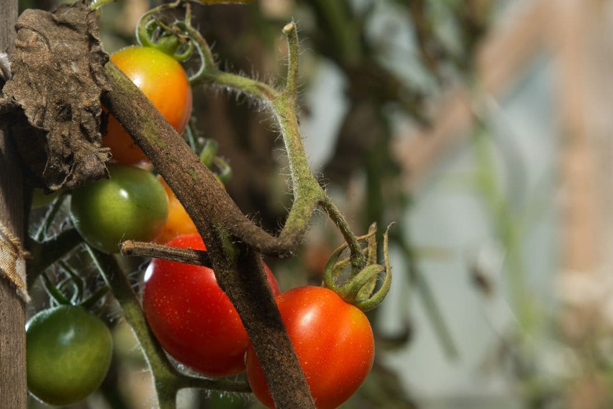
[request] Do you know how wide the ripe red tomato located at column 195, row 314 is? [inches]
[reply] 1.6
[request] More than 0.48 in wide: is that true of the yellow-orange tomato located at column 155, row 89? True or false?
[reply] True
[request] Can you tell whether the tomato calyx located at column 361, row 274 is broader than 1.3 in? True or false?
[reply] False
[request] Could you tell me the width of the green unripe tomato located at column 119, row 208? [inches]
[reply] 1.1
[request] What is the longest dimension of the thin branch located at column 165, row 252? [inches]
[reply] 1.0
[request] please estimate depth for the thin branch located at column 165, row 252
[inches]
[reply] 11.2
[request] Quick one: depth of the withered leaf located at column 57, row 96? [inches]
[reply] 11.7
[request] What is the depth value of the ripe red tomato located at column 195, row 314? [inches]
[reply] 12.8
